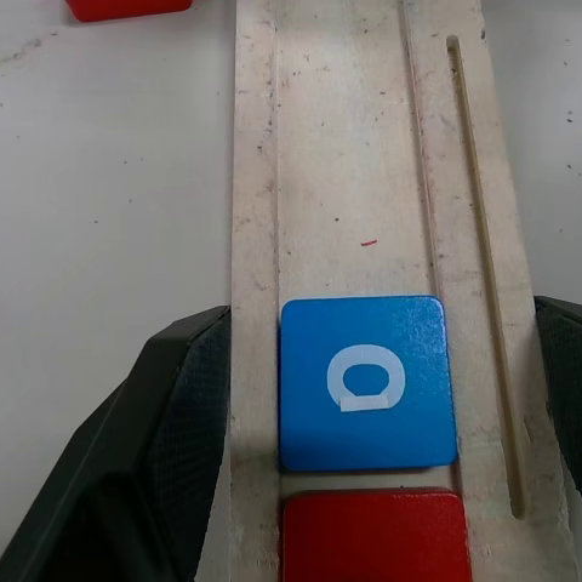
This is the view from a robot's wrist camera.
Determine the physical width of the blue tile at (366, 403).
(1) 12.6 cm
(2) 5.0 cm
(3) 3.2 cm
(4) 7.9 cm

3

Tell me the distance from the viewpoint to the blue tile at (366, 403).
(1) 16.5 cm
(2) 8.8 cm
(3) 30.9 cm

2

